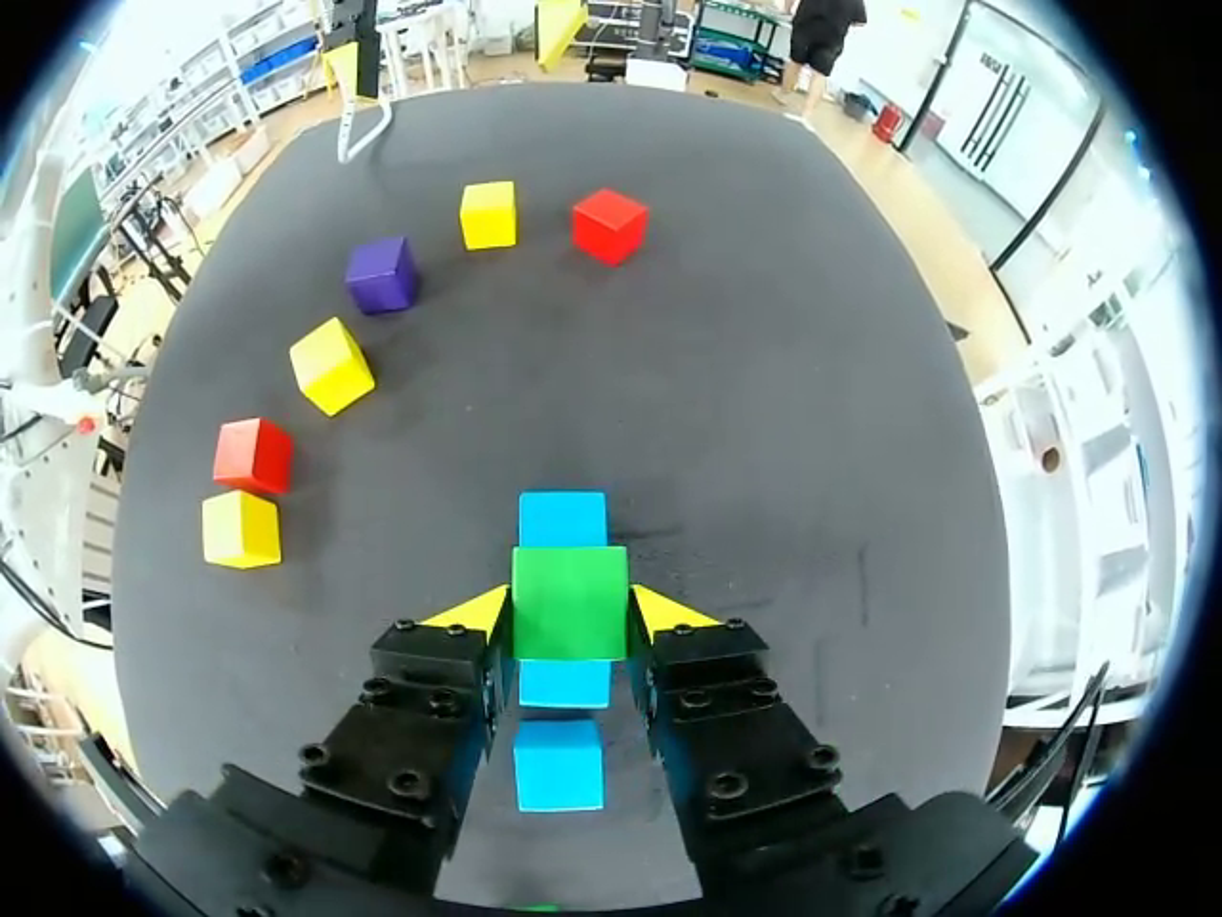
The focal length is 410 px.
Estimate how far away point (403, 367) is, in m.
0.188
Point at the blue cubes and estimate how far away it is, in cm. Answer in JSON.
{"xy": [562, 516], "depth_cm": 13.7}
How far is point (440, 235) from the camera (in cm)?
22.3
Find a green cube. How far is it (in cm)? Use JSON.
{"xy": [569, 598], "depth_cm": 9.5}
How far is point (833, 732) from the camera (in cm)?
13.3
